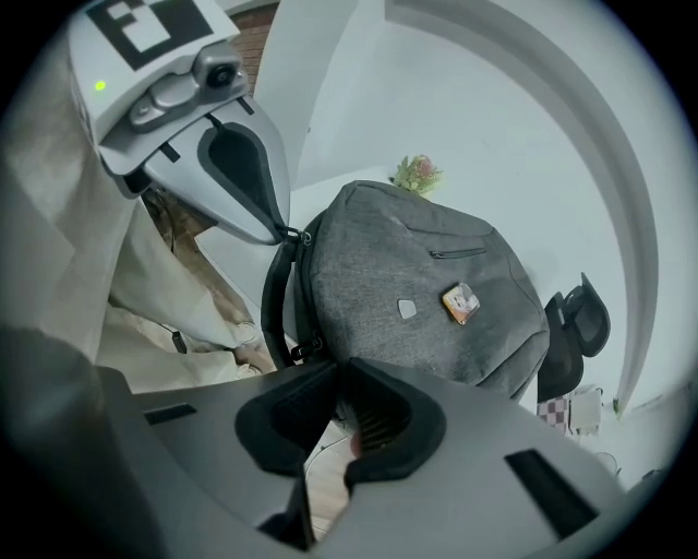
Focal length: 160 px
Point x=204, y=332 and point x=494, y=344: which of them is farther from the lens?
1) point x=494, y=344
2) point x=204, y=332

2) point x=204, y=332

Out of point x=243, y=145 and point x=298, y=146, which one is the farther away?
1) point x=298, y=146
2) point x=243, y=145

1) point x=298, y=146

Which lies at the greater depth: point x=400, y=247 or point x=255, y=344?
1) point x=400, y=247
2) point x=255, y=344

2) point x=255, y=344

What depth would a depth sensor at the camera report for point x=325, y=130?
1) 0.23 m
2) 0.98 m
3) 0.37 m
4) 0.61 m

4) 0.61 m

